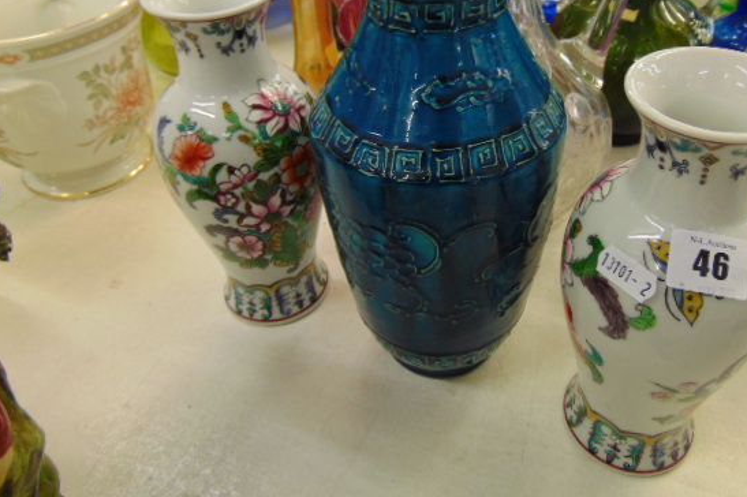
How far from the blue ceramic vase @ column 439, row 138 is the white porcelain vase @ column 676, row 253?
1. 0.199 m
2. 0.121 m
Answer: 2
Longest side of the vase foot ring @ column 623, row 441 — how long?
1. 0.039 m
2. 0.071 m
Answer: 2
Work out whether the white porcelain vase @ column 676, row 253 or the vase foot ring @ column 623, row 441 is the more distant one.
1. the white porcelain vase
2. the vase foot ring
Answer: 2
